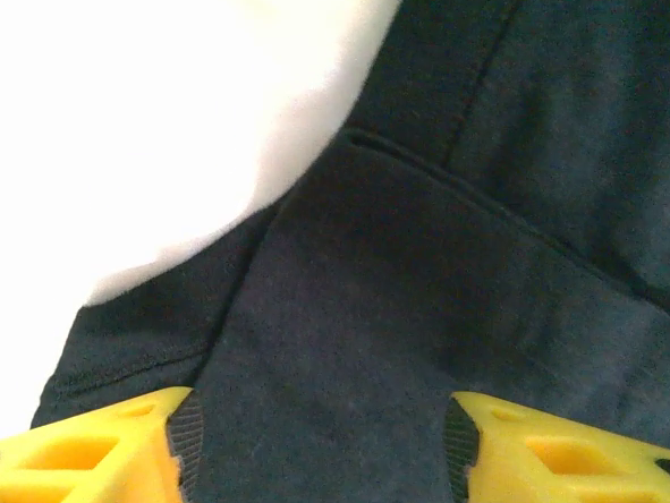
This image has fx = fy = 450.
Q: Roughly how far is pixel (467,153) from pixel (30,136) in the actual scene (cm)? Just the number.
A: 8.9
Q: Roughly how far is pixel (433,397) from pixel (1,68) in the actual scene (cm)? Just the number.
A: 11.9
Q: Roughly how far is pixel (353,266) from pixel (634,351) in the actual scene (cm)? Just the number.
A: 8.0
